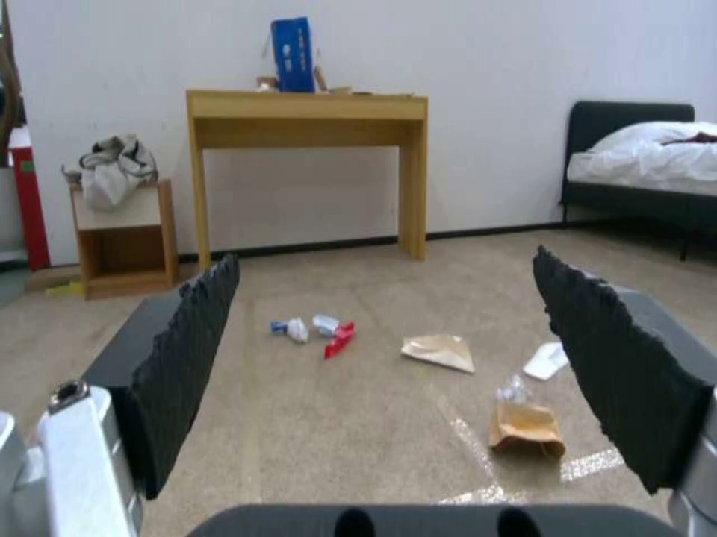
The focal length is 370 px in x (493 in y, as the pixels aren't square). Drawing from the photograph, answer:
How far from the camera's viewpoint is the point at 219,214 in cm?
240.8

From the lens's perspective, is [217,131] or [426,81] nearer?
[217,131]

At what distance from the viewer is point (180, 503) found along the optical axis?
30.83 inches

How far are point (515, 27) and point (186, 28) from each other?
7.673 ft

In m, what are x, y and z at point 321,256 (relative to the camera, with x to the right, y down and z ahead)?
(-0.261, -0.065, 2.499)

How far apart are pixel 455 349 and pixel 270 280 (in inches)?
46.03

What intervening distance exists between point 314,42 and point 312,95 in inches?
20.39

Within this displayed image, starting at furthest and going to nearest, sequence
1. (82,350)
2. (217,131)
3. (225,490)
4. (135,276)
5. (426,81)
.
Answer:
1. (426,81)
2. (217,131)
3. (135,276)
4. (82,350)
5. (225,490)

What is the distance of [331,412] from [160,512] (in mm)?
450

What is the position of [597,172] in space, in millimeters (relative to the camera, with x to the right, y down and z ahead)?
(1885, -571, 2865)

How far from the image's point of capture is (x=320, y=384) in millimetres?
1173

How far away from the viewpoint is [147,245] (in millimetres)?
2087

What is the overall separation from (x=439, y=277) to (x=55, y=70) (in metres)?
2.359

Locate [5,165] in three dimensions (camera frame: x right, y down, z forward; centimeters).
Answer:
(-220.5, -48.0, 226.2)

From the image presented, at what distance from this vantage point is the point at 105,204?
171.7cm

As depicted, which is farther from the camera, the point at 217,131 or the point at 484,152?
the point at 484,152

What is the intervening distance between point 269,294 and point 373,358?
773mm

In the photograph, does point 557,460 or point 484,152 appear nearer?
point 557,460

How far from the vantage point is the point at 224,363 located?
1286 mm

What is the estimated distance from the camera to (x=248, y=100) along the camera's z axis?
6.439 feet

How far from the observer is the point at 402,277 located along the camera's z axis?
210.2cm

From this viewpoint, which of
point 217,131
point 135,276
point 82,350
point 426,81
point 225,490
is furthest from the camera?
point 426,81

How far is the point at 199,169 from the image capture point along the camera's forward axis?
2.063 m
